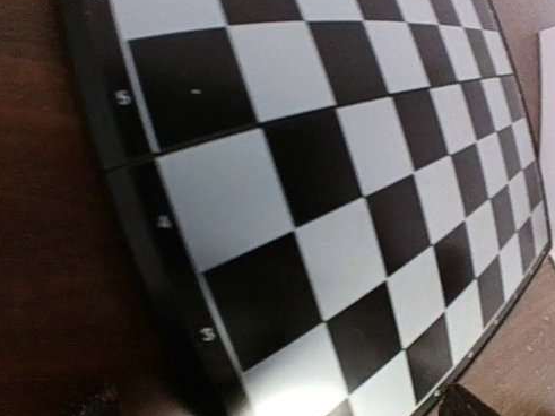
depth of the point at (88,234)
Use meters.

~0.096 meters

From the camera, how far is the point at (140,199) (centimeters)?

~9.0 centimeters

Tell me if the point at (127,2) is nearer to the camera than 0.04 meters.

No

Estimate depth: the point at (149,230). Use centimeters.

~9.1 centimeters

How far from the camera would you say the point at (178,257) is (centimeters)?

~9.4 centimeters

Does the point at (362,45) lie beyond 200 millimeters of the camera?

No

